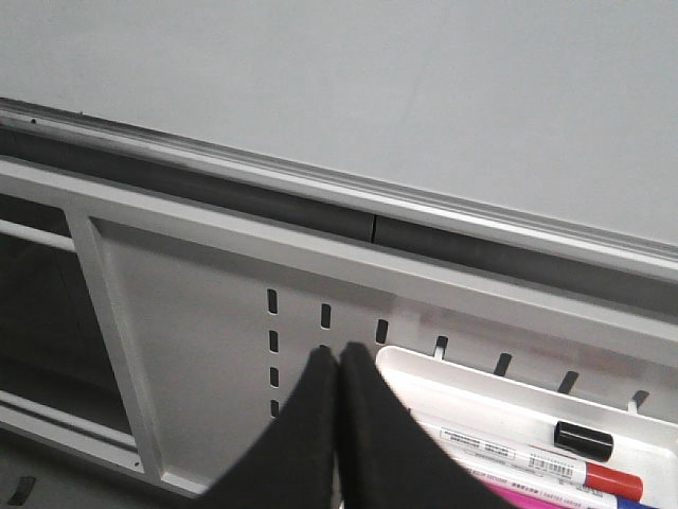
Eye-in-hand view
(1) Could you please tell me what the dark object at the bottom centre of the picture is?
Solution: Most likely the robot's gripper
(2) Quick check: how far is the white tray at (498, 407) from the point at (609, 480), in inches? Digits only.
Solution: 2.8
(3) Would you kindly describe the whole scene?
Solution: A large, smooth pale grey surface fills the top of the view, with a grey metal frame with dark slots below it. At the lower right, a white tray holds several markers, along with a small black cylindrical item. A dark, blurry shape, probably the gripper, rises from the bottom centre.
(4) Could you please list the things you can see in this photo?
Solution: Markers, a white tray, a grey metal frame, a pale panel and a dark gripper
(5) Can you tell if the point at (583, 437) is more than 30 inches away from the camera? Reply YES or NO.
Solution: NO
